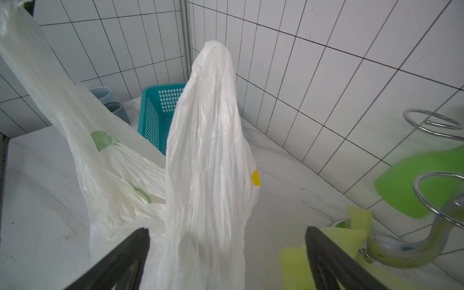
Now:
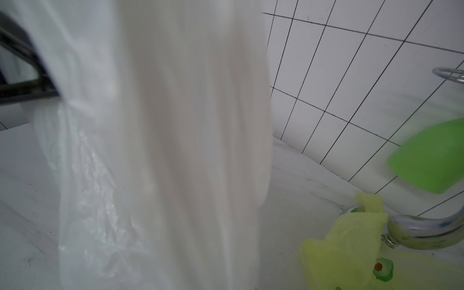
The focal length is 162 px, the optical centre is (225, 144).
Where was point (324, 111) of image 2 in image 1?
[323, 125]
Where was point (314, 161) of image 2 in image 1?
[312, 171]
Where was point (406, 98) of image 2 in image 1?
[399, 123]
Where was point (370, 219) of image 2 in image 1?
[347, 235]
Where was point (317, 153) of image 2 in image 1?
[316, 163]
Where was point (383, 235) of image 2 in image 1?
[362, 249]
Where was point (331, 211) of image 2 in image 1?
[321, 221]
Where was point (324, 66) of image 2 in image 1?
[324, 84]
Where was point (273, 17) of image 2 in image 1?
[278, 33]
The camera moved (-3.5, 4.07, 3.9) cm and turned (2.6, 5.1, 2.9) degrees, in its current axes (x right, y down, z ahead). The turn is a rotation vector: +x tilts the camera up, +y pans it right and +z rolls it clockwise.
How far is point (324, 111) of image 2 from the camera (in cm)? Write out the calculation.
Match in image 1: (323, 125)
Lens distortion: small
Without the rotation = (323, 125) rotated by (-2.6, -5.1, -2.9) degrees = (303, 129)
Shift in x = 303 - 324 = -21 px
Pixels from centre = 303 - 225 = 78 px
Depth = (focal length * move right - pixels from centre * move ahead) / shift = (162 * (-3.5) - 78 * 3.9) / (-21) = (-567 - 304.2) / (-21) = -871.2 / (-21) = 41.5 cm
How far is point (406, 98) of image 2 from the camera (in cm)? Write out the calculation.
Match in image 1: (399, 123)
Lens distortion: small
Without the rotation = (399, 123) rotated by (-2.6, -5.1, -2.9) degrees = (369, 124)
Shift in x = 369 - 406 = -37 px
Pixels from centre = 369 - 225 = 144 px
Depth = (focal length * move right - pixels from centre * move ahead) / shift = (162 * (-3.5) - 144 * 3.9) / (-37) = (-567 - 561.6) / (-37) = -1128.6 / (-37) = 30.5 cm
